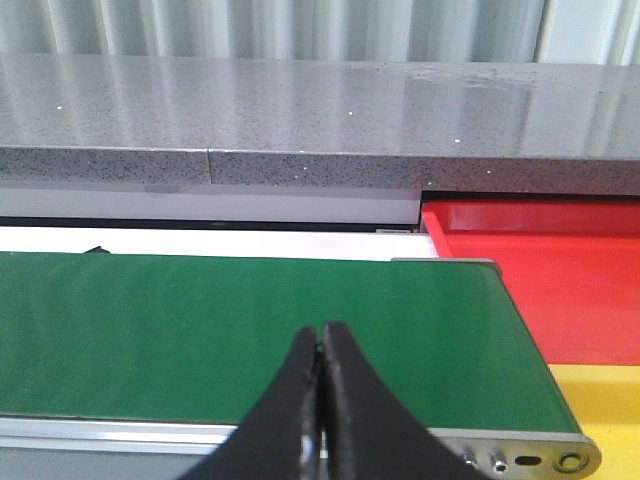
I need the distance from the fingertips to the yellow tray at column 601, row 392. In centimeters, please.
27.2 cm
